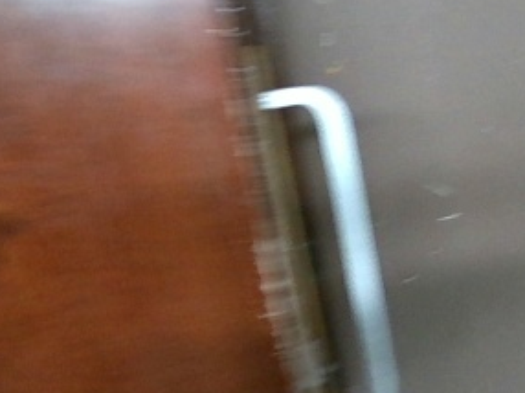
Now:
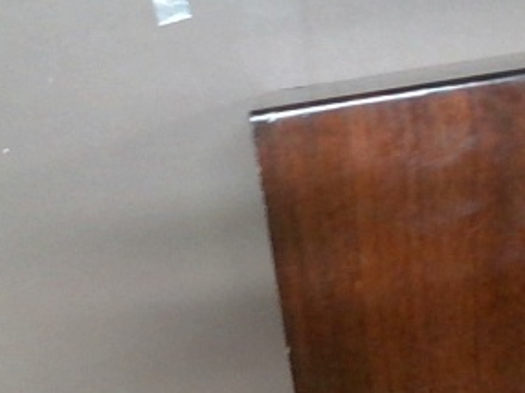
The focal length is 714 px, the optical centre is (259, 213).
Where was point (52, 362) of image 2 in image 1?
out of view
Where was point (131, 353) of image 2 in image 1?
out of view
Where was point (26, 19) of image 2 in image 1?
out of view
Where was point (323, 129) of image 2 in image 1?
out of view
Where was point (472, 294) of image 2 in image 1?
out of view
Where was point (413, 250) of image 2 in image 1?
out of view
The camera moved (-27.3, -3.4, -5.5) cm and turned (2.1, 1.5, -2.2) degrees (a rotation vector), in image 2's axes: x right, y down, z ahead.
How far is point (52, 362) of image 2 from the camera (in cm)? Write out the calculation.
In image 1: out of view, so can't triangulate
Depth ≈ 56.6 cm
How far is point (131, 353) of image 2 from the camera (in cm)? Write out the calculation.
In image 1: out of view, so can't triangulate
Depth ≈ 56.2 cm
